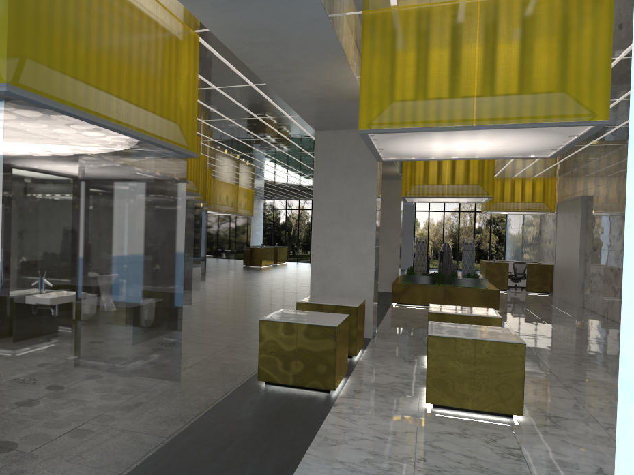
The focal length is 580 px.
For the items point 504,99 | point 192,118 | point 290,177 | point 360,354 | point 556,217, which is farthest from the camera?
point 290,177

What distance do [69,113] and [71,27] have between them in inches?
37.7

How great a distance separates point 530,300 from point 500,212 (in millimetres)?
7506

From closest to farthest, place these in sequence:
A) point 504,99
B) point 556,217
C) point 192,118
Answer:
point 504,99
point 192,118
point 556,217

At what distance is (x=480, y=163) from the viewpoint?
2289 cm

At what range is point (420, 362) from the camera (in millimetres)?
13055

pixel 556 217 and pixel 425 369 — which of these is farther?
pixel 556 217

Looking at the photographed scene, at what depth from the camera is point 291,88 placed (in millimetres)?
11219

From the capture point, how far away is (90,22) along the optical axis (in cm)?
638

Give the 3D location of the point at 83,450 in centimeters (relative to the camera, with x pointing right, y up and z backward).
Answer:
(-266, -248, -631)

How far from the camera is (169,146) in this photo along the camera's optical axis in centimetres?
860

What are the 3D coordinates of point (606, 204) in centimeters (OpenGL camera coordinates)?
(1011, 120, -2409)

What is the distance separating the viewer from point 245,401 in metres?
8.94

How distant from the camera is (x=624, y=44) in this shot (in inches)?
437

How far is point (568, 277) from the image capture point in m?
28.7

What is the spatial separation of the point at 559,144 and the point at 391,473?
6145mm

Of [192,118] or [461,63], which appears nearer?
[461,63]

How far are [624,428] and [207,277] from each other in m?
32.7

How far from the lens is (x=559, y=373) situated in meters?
13.0

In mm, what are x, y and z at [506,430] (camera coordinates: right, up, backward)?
(2503, -2649, -8798)

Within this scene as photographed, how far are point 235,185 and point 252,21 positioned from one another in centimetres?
3195

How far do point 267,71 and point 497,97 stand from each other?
358 cm

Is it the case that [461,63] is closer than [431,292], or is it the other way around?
[461,63]
